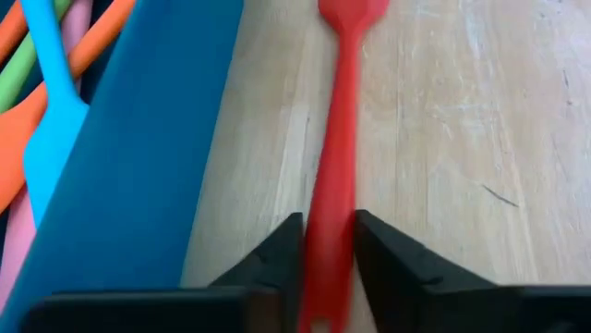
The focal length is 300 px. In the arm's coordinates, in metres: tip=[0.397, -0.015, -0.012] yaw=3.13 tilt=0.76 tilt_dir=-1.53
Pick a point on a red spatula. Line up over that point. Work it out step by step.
Red spatula: at (334, 139)
Spot straight below the gripper: (325, 222)
Gap right in the image: about 0.005 m
Gap up in the image: about 0.027 m
Image right, in the arm's axes = (cos(yaw), sin(yaw)) = (cos(3.13), sin(3.13)) = (-1.000, 0.012)
Image up, in the arm's axes = (-sin(yaw), cos(yaw)) = (-0.012, -1.000)
Move = gap right * image right + gap up * image up = 0.005 * (-1.000, 0.012) + 0.027 * (-0.012, -1.000) = (-0.005, -0.027) m
Goal = tip + move = (0.397, -0.015) + (-0.005, -0.027) = (0.392, -0.042) m
Length of the move = sqrt((-0.005)^2 + (-0.027)^2) = 0.027 m
Lined up already (within 0.02 m)? 0.027 >= 0.02, so no
